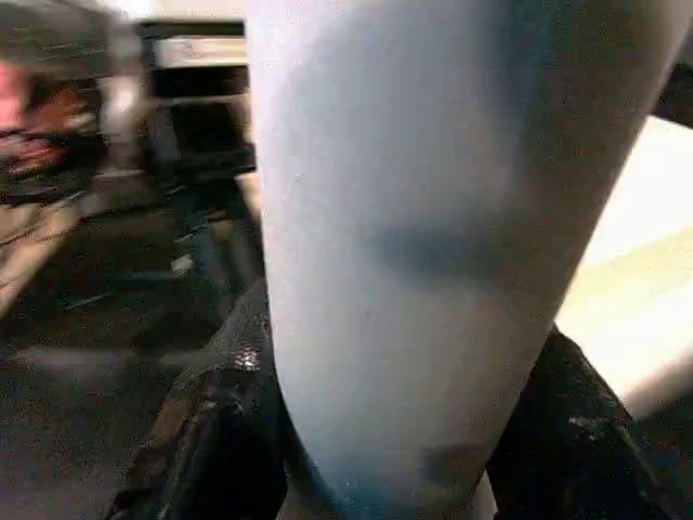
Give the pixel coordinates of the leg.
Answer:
[413, 248]

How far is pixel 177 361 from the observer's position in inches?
8.29

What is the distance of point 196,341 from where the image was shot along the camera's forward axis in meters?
0.220
